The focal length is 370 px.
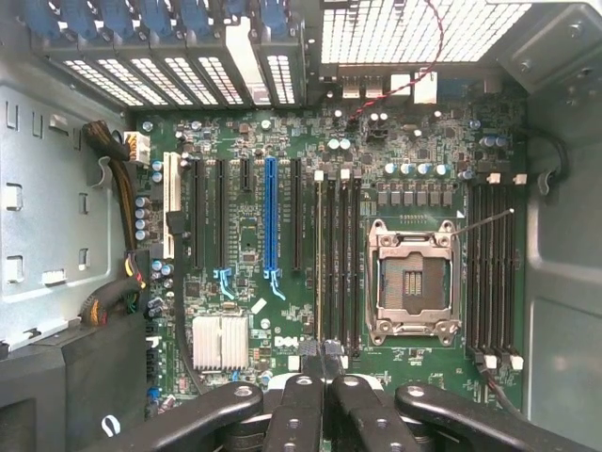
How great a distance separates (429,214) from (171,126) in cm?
22.6

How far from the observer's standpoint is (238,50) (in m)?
0.207

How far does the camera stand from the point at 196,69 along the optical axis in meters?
0.228

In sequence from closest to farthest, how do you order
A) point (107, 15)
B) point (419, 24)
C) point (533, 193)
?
point (107, 15), point (419, 24), point (533, 193)

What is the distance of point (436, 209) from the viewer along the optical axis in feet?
0.992

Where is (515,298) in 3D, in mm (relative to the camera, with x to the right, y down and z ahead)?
(177, 55, 300)

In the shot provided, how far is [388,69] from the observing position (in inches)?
10.80

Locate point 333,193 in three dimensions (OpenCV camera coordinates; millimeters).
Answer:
(27, -30, 300)

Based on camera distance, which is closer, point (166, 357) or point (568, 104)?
point (568, 104)

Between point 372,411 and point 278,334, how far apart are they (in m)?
0.227

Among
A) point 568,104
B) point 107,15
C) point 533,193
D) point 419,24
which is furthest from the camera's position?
point 533,193

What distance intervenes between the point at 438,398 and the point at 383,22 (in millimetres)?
201

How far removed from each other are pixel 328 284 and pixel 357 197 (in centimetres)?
7.5

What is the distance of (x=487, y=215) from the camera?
298 millimetres

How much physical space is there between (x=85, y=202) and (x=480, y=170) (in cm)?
29.8

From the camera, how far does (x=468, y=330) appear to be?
0.980 ft

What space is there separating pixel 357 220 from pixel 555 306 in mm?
156

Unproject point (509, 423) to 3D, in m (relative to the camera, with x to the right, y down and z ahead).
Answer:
(0.049, 0.045, 0.086)

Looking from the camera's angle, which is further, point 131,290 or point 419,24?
point 131,290

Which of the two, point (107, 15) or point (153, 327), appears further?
point (153, 327)

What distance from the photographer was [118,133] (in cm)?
29.7

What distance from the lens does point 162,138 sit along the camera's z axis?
0.311 meters

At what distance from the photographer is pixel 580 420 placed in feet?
0.793
